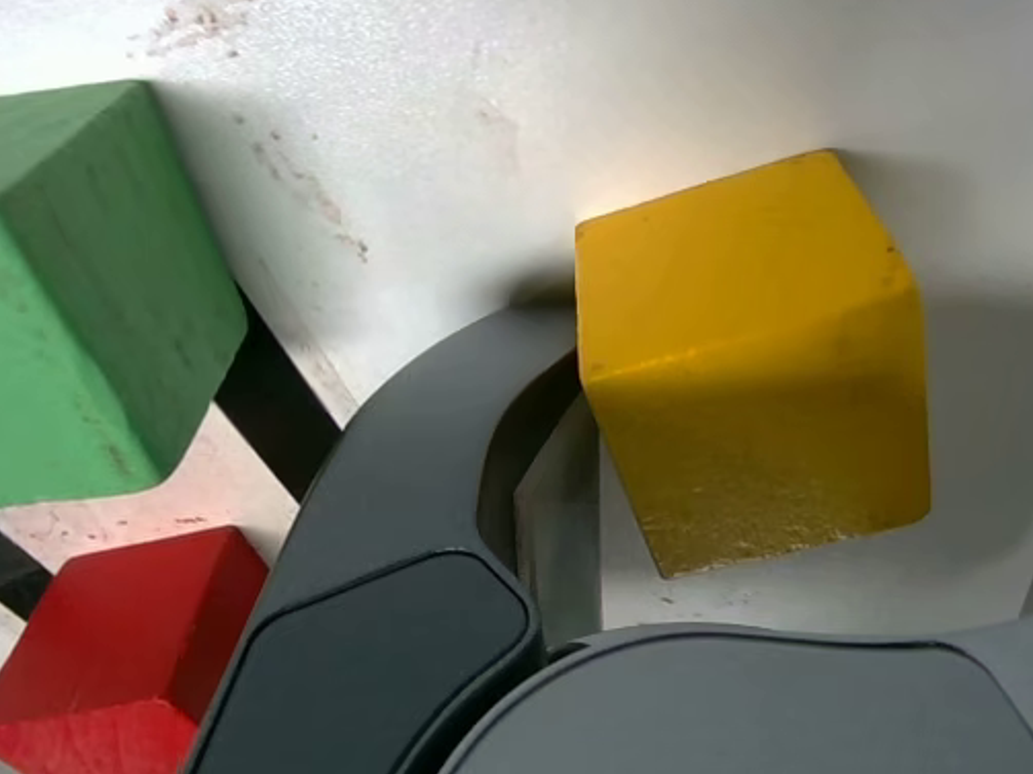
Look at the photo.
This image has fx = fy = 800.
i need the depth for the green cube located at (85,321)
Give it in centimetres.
9.3
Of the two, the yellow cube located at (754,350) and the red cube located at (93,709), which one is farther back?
red cube
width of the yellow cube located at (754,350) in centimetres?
3.7
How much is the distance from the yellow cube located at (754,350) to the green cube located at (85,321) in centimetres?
7.7
